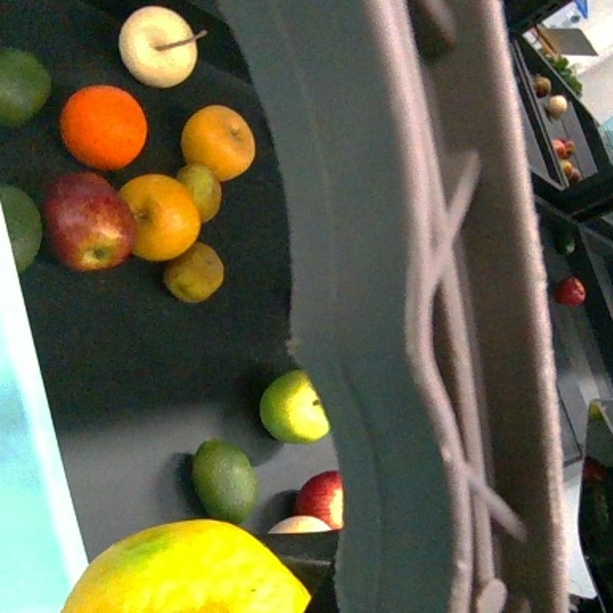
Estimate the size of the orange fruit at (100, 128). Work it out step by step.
Real size ≈ 7.7 cm
Opposite edges: (61, 128), (147, 128)
Size in pixels = 147 - 61 = 86 px
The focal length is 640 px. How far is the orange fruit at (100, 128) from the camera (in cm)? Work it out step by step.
Distance = focal length * real size / size in pixels = 640 * 7.7 / 86 = 57.3 cm
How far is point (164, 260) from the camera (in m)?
0.64
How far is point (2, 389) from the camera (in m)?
0.20
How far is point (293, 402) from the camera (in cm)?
64.1
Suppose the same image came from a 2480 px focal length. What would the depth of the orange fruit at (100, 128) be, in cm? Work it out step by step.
Distance = focal length * real size / size in pixels = 2480 * 7.7 / 86 = 222.0 cm
